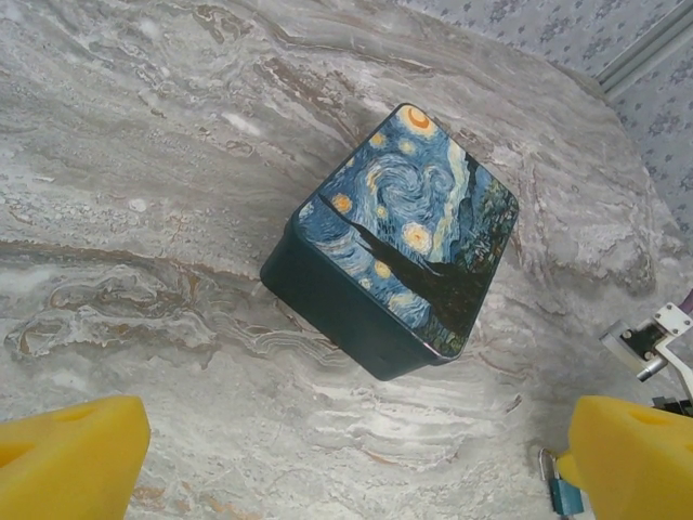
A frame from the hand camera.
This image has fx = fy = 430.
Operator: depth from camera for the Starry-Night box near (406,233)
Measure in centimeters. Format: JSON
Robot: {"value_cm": 27.4}
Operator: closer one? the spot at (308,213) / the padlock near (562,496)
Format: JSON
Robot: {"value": "spot at (308,213)"}
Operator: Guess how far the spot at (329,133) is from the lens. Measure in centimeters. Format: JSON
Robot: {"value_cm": 39.0}
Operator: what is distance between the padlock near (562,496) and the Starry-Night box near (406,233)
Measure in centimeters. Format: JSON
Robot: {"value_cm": 23.5}
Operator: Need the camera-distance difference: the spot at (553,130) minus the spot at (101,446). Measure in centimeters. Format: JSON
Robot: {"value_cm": 52.2}
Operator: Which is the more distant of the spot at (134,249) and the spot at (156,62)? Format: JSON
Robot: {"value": "spot at (156,62)"}
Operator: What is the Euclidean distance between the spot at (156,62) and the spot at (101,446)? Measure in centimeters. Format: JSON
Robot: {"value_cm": 34.1}
